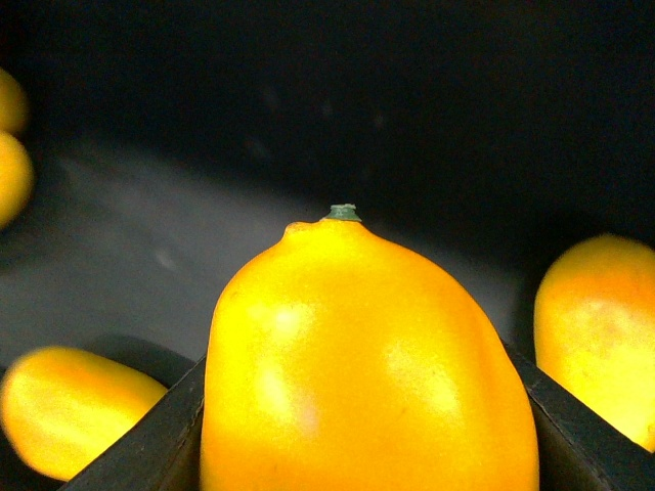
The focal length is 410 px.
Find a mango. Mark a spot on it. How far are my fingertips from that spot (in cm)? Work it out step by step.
Where the fingertips would meet: at (360, 341), depth ~ 10.0 cm
Mango: at (367, 358), depth ~ 6.3 cm
Forward = object depth - fingertip depth = 6.3 - 10.0 = -3.7 cm
Right of the fingertips ~ -0.2 cm
Down from the fingertips ~ -0.6 cm
Total distance = sqrt(forward**2 + right**2 + down**2) = sqrt((-3.7)**2 + (-0.2)**2 + (-0.6)**2) = 3.8 cm
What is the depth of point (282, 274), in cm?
7.2
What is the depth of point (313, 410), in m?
0.06
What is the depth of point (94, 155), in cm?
29.3
